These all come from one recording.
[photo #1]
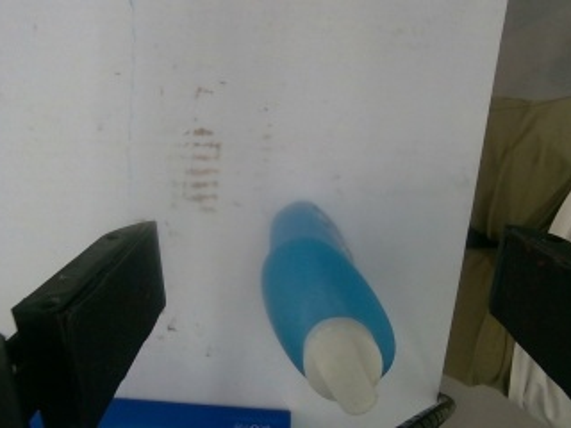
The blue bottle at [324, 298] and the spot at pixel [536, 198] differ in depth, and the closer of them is the blue bottle at [324, 298].
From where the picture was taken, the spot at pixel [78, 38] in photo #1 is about 0.318 metres away.
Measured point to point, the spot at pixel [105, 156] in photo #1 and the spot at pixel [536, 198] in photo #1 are 0.440 metres apart.
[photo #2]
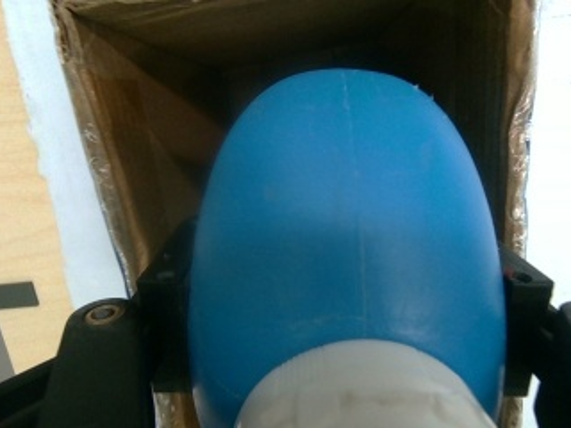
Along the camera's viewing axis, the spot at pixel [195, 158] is 0.160 metres out.
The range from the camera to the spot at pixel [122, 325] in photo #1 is 0.079 metres.
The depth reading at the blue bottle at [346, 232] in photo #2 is 0.067 metres.
